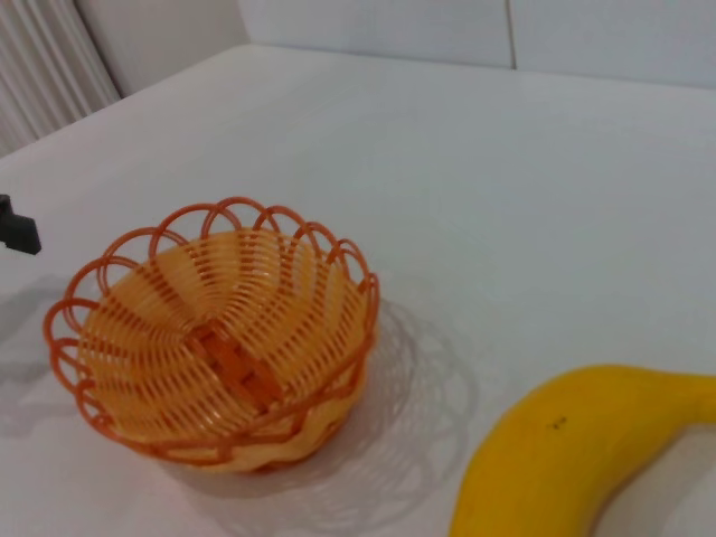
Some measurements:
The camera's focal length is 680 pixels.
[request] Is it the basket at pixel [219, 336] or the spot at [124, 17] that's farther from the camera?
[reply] The spot at [124, 17]
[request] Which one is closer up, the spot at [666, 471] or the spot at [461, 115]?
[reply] The spot at [666, 471]
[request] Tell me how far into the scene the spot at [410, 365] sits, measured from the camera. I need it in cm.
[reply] ~29.5 cm
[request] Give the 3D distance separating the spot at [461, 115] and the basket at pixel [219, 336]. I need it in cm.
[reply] ~25.5 cm
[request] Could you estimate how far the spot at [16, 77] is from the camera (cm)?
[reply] ~150.9 cm
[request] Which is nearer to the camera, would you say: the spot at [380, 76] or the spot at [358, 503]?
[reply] The spot at [358, 503]
